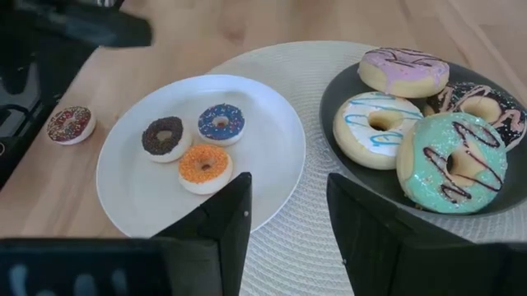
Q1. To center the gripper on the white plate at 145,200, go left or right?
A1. left

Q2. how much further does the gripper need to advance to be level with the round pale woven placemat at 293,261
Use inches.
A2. about 2.4 inches

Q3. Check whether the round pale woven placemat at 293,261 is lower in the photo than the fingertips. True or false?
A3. true

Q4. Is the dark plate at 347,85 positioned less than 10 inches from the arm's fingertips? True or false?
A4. true

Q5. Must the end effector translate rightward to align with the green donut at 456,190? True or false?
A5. true

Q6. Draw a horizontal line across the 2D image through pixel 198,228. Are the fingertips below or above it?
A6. above

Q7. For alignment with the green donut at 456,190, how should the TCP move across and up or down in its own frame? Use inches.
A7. 5.2 inches right; 1.7 inches down

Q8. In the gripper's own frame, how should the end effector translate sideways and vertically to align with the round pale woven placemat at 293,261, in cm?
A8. 1.2 centimeters right; 9.6 centimeters down

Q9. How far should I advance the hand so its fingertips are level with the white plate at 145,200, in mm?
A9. about 104 millimeters

